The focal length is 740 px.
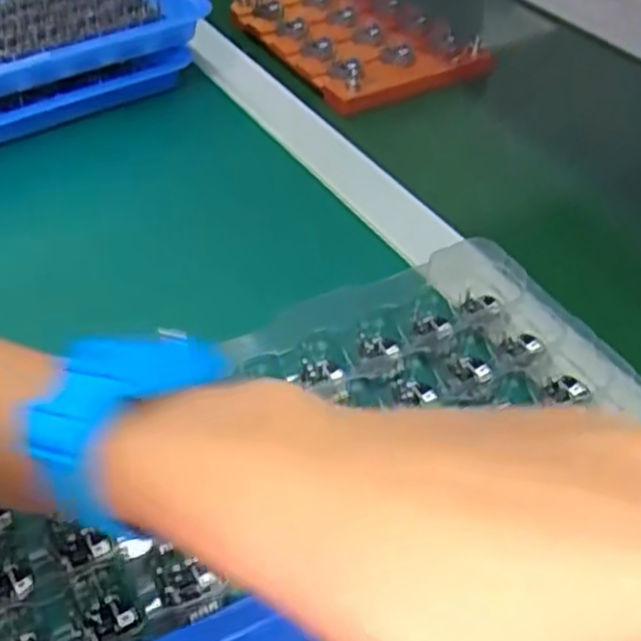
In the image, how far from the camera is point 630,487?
15.1 centimetres

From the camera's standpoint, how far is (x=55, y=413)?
17.9 centimetres

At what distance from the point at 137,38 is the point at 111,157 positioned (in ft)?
0.33

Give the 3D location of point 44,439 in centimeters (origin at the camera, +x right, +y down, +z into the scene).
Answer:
(-6.6, 2.8, 17.6)

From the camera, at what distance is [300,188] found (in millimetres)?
636

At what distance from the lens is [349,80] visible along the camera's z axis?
0.53 meters

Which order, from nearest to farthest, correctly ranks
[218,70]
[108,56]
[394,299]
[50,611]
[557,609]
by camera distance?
1. [557,609]
2. [50,611]
3. [394,299]
4. [108,56]
5. [218,70]

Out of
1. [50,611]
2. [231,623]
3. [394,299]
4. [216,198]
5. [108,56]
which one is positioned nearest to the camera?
[231,623]

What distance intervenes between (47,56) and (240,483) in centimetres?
39.8

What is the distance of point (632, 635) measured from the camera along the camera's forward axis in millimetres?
144

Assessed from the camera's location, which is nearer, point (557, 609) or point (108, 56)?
point (557, 609)

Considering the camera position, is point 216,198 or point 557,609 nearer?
point 557,609

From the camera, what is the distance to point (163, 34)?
1.632ft

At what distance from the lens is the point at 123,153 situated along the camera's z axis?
54.6 cm

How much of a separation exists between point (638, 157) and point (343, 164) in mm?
507

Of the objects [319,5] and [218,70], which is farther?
[319,5]

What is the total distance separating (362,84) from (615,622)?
0.45 meters

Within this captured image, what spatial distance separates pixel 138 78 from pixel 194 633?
0.40 meters

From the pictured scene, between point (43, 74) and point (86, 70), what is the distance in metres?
0.03

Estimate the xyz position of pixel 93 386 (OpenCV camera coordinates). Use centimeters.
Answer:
(-5.7, 1.7, 18.4)

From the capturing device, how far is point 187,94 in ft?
1.75

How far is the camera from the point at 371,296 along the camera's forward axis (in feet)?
1.20

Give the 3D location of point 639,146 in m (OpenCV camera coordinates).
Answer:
(0.430, -0.235, 1.007)
